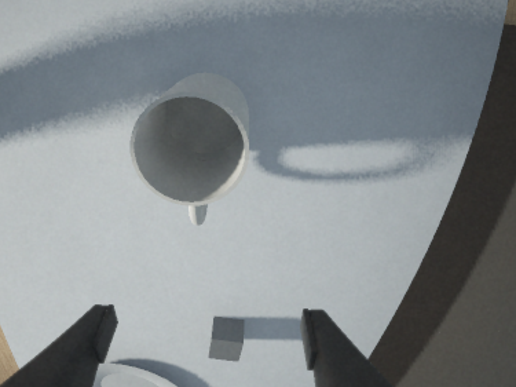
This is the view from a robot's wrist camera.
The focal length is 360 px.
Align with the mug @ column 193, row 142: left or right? left
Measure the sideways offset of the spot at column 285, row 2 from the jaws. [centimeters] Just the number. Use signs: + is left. -4.9
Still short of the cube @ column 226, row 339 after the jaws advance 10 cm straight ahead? yes
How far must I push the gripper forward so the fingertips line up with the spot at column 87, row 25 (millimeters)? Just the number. 240
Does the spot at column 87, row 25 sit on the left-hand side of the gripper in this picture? yes
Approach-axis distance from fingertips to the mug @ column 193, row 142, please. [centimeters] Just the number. 23.7
